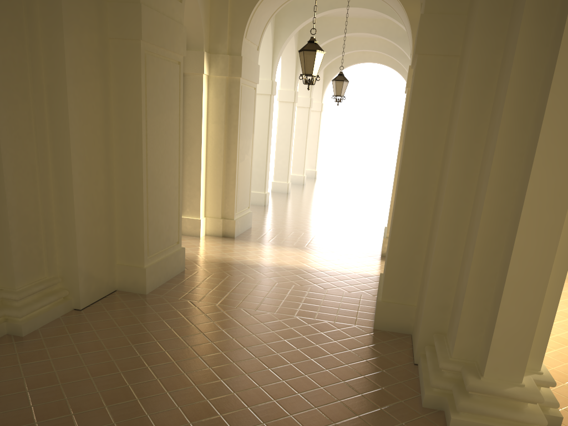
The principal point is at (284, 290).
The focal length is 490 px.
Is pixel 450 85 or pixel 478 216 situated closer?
pixel 478 216

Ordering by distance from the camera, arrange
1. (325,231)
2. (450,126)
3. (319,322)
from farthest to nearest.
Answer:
(325,231)
(319,322)
(450,126)

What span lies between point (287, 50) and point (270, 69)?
366cm

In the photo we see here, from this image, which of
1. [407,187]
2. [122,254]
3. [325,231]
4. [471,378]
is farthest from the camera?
[325,231]

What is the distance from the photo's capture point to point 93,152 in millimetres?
6531

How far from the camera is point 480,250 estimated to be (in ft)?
15.3

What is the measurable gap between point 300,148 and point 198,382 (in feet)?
65.3

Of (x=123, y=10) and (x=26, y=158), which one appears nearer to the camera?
(x=26, y=158)

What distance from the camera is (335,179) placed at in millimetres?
27758

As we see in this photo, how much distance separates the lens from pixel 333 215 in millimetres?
15919

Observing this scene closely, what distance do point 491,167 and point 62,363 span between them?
189 inches

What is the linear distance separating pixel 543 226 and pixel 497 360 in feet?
4.28

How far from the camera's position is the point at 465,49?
5314mm

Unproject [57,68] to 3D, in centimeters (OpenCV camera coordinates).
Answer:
(-269, -264, 578)

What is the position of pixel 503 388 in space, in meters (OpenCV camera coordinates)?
(2.05, 0.91, 4.53)

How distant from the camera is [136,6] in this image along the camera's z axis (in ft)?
20.7

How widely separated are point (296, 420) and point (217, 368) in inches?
50.0

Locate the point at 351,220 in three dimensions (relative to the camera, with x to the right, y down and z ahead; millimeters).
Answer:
(2139, -2204, 15289)

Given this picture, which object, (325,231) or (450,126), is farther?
(325,231)

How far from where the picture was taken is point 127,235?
24.1 feet

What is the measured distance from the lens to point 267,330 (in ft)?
21.6

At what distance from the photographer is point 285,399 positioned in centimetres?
495

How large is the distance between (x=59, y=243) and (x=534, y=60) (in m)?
5.80
